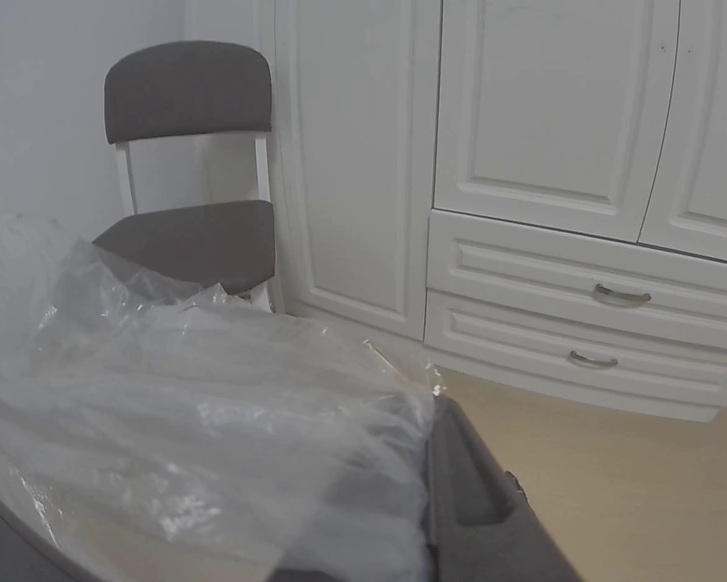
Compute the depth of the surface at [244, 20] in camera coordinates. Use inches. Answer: 24.1 inches.
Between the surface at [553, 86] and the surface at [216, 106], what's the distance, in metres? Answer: 0.671 metres.
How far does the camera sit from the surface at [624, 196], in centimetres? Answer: 42.3 centimetres.
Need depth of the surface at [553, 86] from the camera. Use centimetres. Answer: 39.6 centimetres.
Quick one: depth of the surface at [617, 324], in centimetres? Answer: 52.5 centimetres.
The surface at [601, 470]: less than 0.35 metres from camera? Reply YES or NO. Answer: NO.
